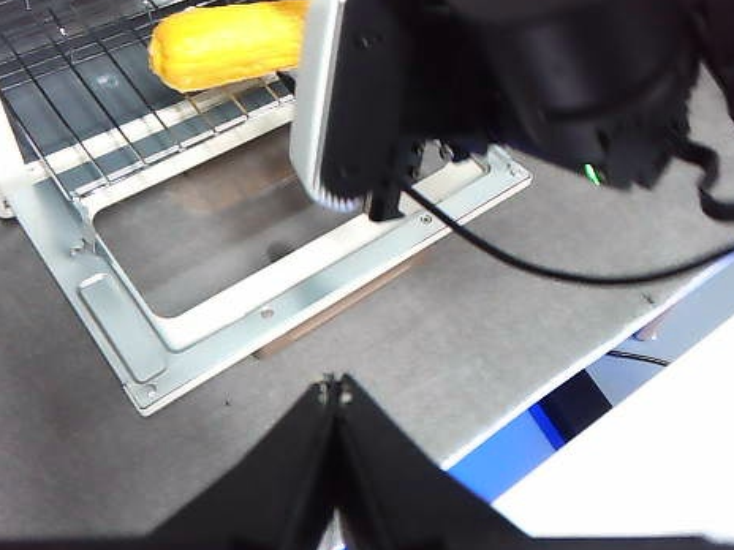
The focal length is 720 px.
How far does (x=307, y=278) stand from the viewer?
1.358 feet

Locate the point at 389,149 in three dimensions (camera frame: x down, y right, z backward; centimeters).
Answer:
(-4.6, 0.8, -25.9)

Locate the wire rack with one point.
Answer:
(87, 95)

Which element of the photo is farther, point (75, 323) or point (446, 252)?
point (446, 252)

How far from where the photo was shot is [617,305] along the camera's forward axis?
488 mm

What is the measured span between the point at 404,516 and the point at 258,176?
1.426 ft

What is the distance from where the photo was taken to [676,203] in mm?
544

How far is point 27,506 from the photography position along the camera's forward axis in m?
0.367

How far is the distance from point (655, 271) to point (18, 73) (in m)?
0.453

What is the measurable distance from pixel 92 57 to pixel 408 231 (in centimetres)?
25.7

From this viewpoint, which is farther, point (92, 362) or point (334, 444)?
point (92, 362)

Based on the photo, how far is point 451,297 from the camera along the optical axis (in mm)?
471

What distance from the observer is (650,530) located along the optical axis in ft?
1.364

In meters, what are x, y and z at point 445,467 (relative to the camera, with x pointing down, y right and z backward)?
(0.109, 0.044, -0.415)

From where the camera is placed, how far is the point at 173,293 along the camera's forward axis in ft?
1.448

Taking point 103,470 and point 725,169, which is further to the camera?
point 725,169

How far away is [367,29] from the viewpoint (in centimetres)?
23.3

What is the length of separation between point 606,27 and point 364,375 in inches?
11.08
